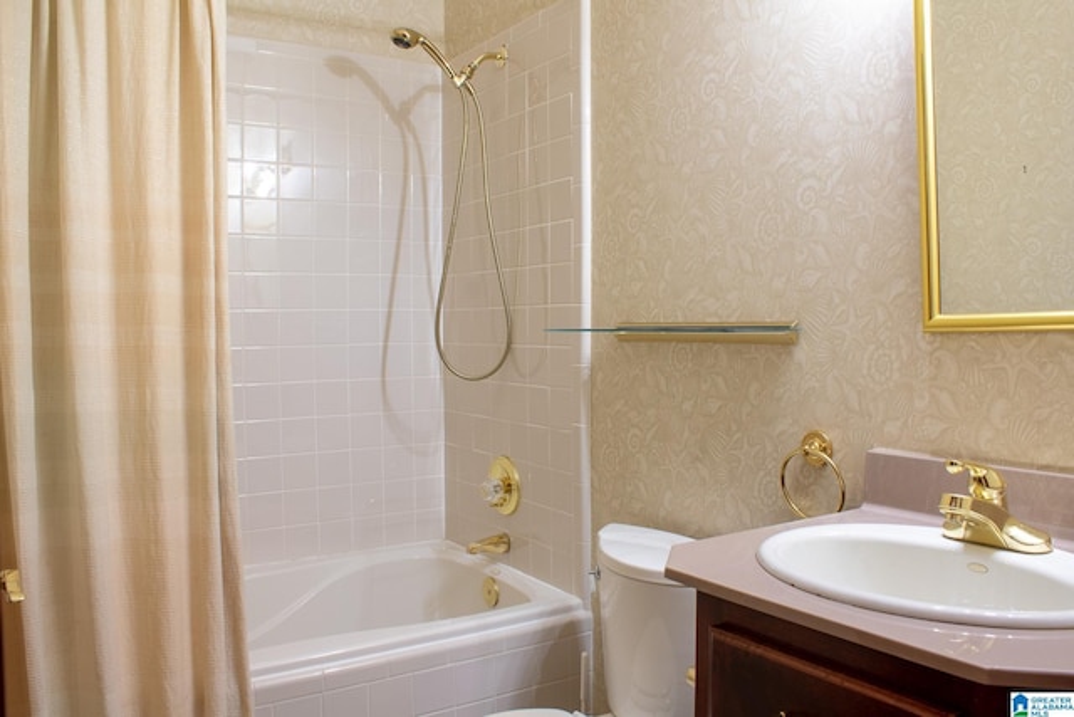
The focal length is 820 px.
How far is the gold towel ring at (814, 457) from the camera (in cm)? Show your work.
Edge pixels: (806, 433), (806, 517)
True size ≈ 16.1 cm
Size in pixels = 517 − 433 = 84 px
Depth = focal length × true size ÷ size in pixels = 820 × 16.1 ÷ 84 = 157.2 cm
